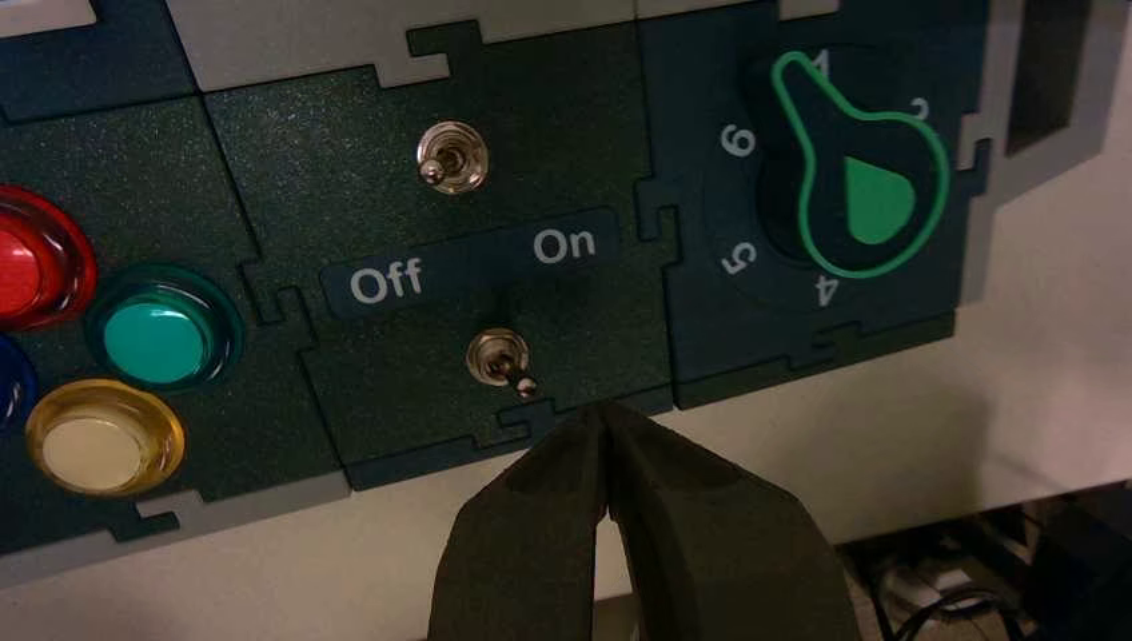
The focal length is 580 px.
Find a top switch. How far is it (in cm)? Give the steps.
Position in the image: (450, 156)
Endpoints: (453, 120), (453, 194)
Size in pixels = 194 - 120 = 74 px
Actual size: about 1.7 cm
Distance = focal length * actual size / size in pixels = 580 * 1.7 / 74 = 13.3 cm
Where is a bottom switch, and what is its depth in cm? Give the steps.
Position in the image: (502, 361)
Endpoints: (469, 347), (530, 367)
Size in pixels = sqrt((530 - 469)^2 + (367 - 347)^2) = 64 px
Actual size: about 1.8 cm
Distance = focal length * actual size / size in pixels = 580 * 1.8 / 64 = 16.3 cm
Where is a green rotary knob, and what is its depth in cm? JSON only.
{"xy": [855, 167], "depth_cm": 14.0}
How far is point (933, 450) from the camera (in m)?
0.339
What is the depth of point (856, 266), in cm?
15.0
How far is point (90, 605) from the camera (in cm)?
25.9
